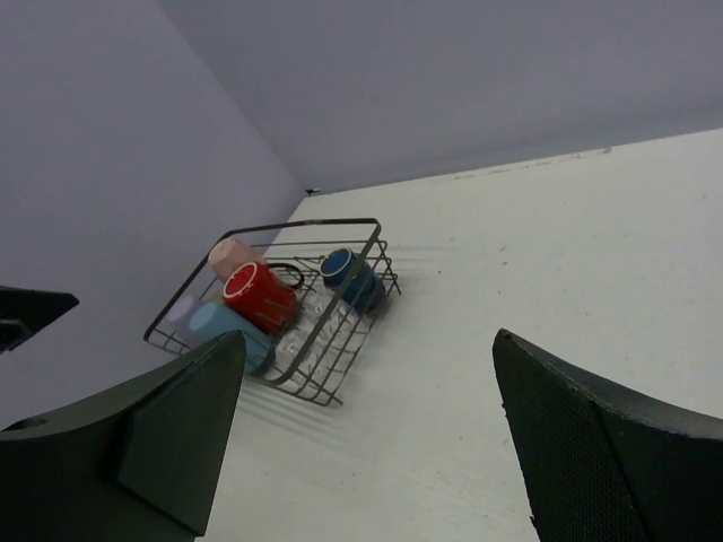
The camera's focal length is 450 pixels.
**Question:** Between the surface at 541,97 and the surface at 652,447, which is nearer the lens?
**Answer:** the surface at 652,447

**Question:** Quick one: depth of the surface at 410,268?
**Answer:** around 654 mm

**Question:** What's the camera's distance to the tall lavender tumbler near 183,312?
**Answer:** around 678 mm

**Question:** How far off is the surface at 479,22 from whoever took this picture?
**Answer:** around 585 mm

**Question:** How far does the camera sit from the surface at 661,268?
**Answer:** around 440 mm

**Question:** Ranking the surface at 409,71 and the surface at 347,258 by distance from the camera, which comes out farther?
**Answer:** the surface at 409,71

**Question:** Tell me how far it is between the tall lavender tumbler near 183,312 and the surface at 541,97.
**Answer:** around 619 mm

